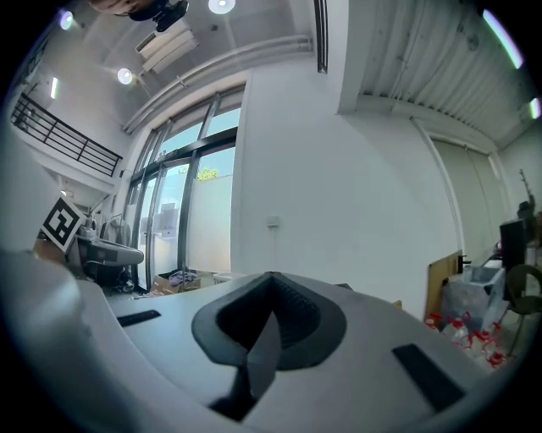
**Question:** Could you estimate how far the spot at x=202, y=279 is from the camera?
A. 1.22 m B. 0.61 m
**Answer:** A

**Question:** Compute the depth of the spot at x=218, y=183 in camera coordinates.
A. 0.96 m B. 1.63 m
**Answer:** B

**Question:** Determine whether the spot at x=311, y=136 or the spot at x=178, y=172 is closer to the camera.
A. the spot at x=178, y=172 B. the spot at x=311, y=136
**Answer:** B

